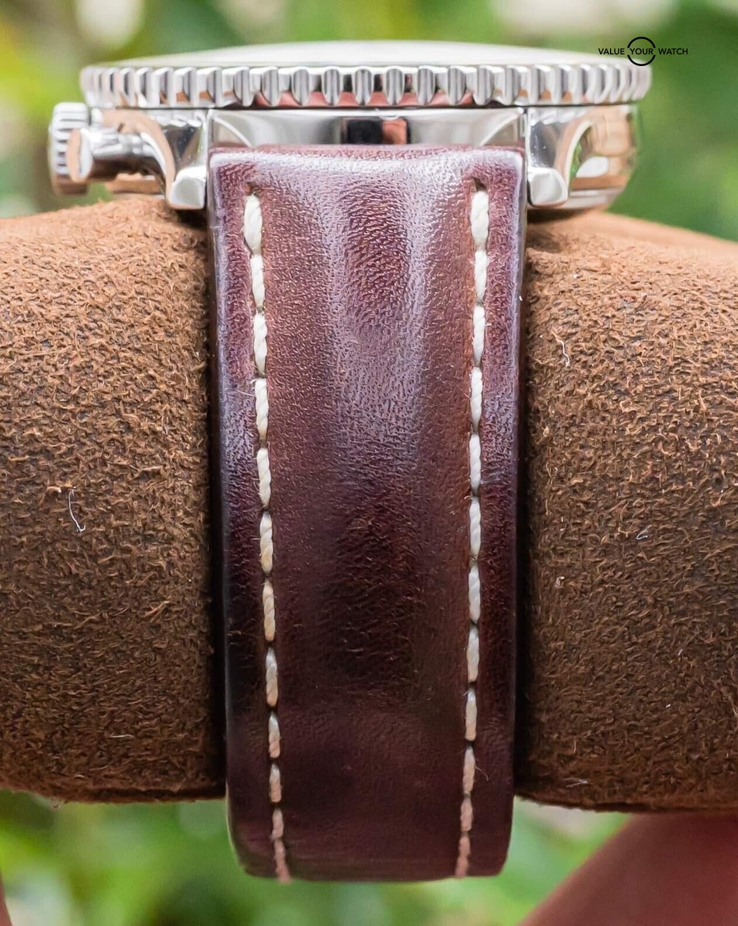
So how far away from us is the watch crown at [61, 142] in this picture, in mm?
Roughly 125 mm.
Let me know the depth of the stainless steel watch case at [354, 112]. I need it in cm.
Roughly 11.1 cm.
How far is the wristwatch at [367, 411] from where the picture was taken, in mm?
Roughly 98 mm.
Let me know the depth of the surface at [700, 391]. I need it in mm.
Roughly 99 mm.
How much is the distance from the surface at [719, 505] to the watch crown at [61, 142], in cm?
Roughly 6.2 cm.
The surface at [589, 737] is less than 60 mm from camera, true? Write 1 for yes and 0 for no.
0
